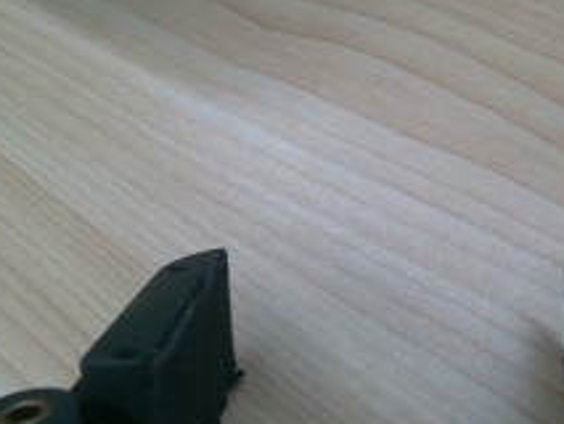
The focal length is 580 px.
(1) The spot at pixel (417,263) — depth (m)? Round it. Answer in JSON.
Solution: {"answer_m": 0.11}
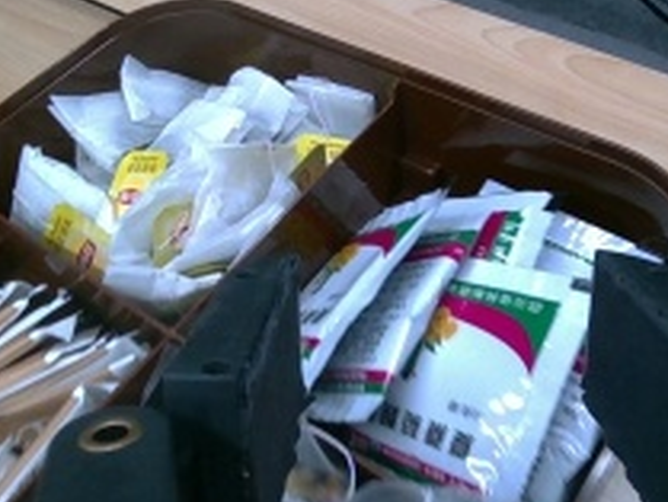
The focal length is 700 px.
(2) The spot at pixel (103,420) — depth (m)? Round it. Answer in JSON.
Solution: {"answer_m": 0.07}
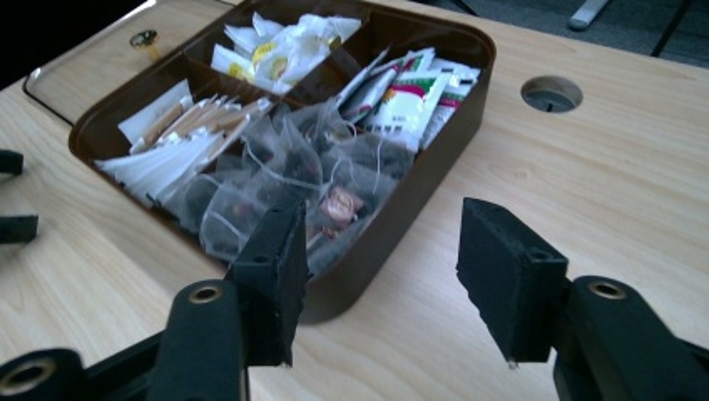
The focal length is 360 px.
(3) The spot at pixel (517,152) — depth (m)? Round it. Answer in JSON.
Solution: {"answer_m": 0.28}
